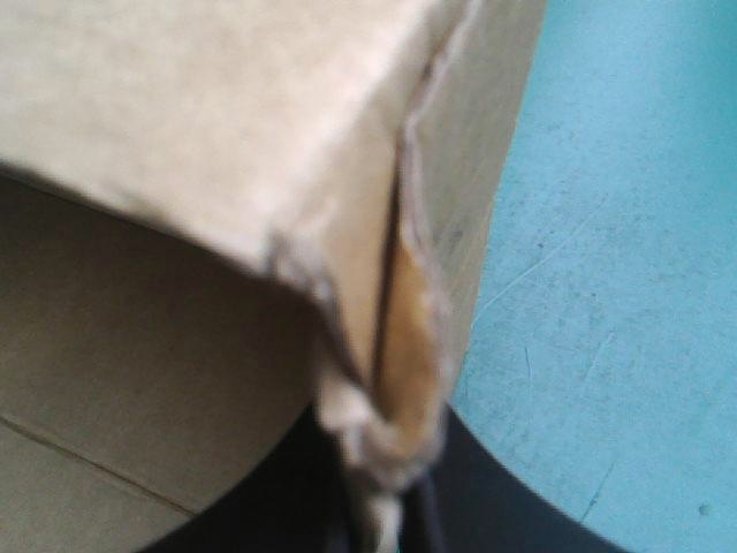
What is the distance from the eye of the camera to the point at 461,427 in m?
0.09

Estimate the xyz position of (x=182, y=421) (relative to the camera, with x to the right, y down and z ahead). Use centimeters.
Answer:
(-6.8, 6.3, 21.2)

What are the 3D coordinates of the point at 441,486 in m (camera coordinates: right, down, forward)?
(0.009, 0.030, 0.073)

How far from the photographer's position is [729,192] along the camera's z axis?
0.893 ft

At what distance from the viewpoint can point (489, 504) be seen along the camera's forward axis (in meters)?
0.07

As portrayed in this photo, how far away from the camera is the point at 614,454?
0.21 m

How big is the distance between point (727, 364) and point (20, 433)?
27.4 cm

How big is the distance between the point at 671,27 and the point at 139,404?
0.34 m

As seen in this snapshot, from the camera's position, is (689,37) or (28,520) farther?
(689,37)

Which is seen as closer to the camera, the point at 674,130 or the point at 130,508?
the point at 130,508

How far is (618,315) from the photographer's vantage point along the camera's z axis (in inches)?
9.57

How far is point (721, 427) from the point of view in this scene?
0.22 meters

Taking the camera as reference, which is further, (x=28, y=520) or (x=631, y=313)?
(x=631, y=313)

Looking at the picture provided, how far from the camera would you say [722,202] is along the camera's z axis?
27.0 centimetres

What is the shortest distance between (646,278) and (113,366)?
0.738ft

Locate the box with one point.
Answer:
(470,173)

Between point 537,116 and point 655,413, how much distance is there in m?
0.16

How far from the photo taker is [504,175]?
0.28 metres
